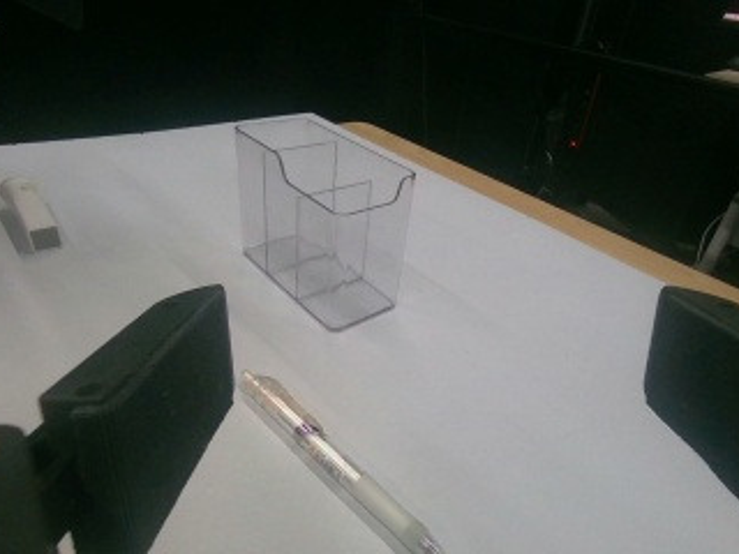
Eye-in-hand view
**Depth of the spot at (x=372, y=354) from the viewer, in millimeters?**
320 mm

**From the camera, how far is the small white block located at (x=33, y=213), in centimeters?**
38.6 cm

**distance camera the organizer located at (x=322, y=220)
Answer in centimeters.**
29.7 cm

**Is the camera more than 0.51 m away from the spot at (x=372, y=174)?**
No

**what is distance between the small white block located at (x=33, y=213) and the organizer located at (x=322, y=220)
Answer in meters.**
0.244 m

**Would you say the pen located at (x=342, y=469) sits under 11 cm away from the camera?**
No

